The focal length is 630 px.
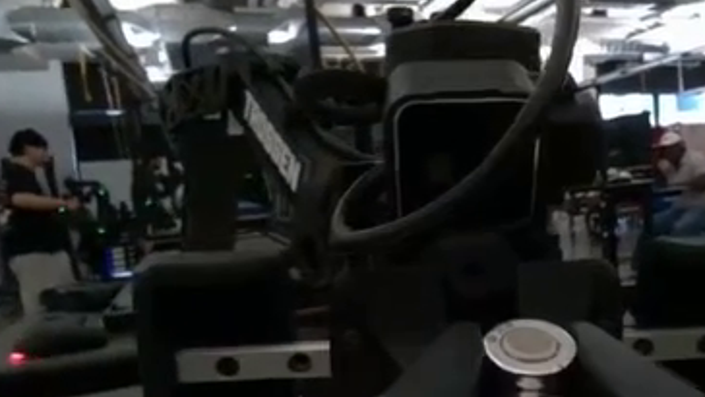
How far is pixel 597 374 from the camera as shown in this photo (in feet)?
0.268

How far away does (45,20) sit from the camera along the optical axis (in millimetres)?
5386

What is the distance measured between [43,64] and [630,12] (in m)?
4.898

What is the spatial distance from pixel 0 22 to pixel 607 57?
4850 mm

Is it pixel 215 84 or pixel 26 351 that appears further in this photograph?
pixel 26 351

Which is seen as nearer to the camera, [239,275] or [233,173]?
[239,275]

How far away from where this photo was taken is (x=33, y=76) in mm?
5678

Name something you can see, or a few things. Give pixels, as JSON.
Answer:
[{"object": "person", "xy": [30, 183]}]

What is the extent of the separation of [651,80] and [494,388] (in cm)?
582.4

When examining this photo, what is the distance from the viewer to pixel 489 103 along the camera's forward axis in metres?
0.208

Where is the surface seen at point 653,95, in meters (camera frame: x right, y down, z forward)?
(2.603, -0.902, 5.150)

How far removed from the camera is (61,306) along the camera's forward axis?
135.4cm

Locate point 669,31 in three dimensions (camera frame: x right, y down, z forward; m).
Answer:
(2.721, -1.449, 5.126)

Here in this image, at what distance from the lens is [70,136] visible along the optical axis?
555.1cm

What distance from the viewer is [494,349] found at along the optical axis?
9.3 centimetres

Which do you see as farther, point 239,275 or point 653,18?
point 653,18

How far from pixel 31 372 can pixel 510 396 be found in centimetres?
102.3

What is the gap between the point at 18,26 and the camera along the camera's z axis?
5.407 metres
